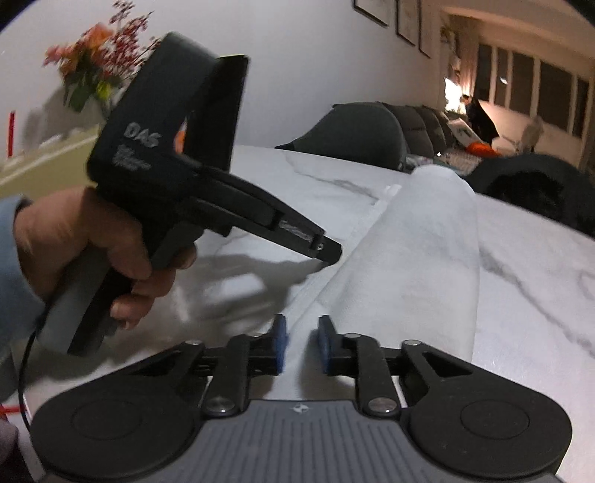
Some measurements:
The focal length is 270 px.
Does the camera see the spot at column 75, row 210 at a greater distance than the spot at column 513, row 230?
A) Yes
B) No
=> B
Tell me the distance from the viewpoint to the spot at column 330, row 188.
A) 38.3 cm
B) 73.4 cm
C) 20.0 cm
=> A
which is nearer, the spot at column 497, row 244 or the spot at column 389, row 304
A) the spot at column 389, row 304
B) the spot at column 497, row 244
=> A
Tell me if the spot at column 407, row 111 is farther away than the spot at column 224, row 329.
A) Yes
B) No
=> A
